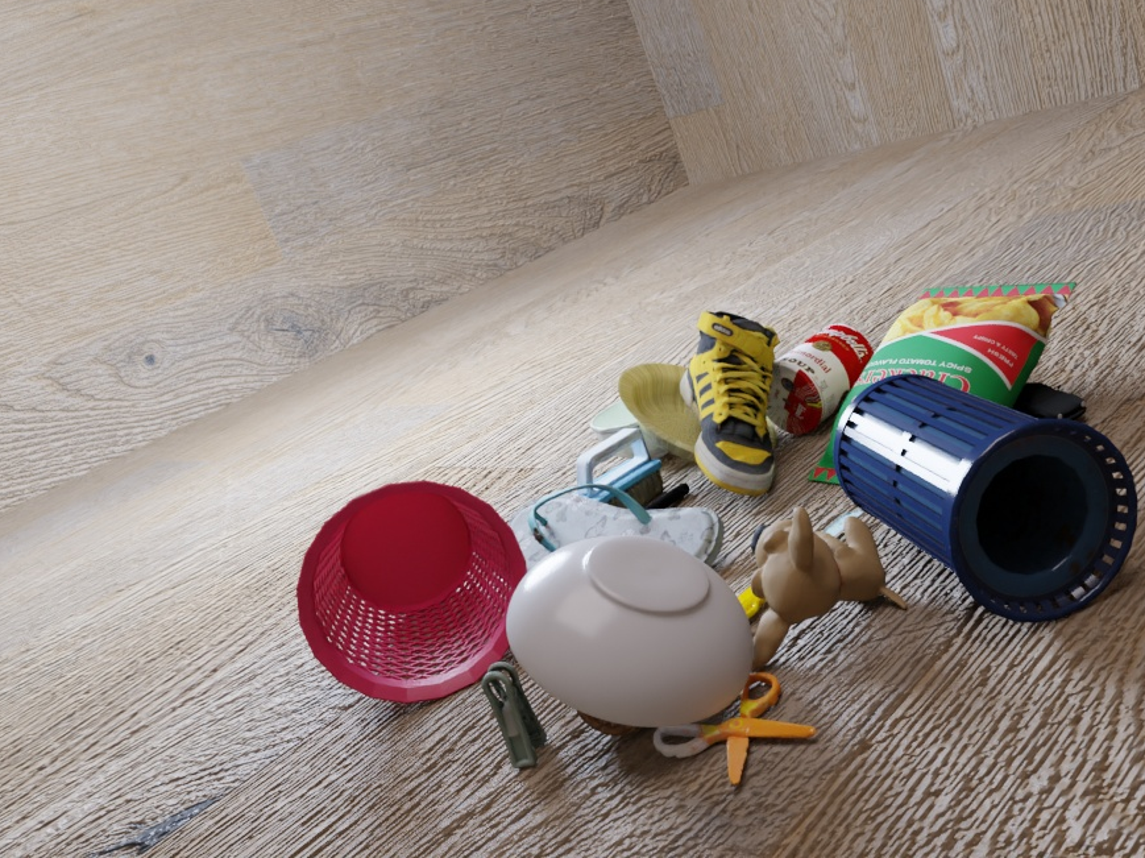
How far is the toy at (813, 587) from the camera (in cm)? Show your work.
Opposite edges: (752, 665), (904, 601)
Physical size across the line of sight ≈ 12.4 cm
Size in the image = sqrt((904 - 752)^2 + (665 - 601)^2) = 165 px
Focal length ≈ 1210 px
Distance = focal length * physical size / size in the image = 1210 * 12.4 / 165 = 90.9 cm
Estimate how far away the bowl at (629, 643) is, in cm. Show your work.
Opposite edges: (505, 632), (752, 632)
Physical size across the line of sight ≈ 17.2 cm
Size in the image = 752 - 505 = 247 px
Distance = focal length * physical size / size in the image = 1210 * 17.2 / 247 = 84.3 cm
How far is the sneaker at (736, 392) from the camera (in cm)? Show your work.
Opposite edges: (730, 314), (727, 490)
Physical size across the line of sight ≈ 18.3 cm
Size in the image = sqrt((730 - 727)^2 + (490 - 314)^2) = 176 px
Distance = focal length * physical size / size in the image = 1210 * 18.3 / 176 = 125.8 cm
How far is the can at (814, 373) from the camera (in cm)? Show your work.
Opposite edges: (847, 325), (778, 428)
Physical size across the line of sight ≈ 13.9 cm
Size in the image = sqrt((847 - 778)^2 + (428 - 325)^2) = 124 px
Distance = focal length * physical size / size in the image = 1210 * 13.9 / 124 = 135.6 cm
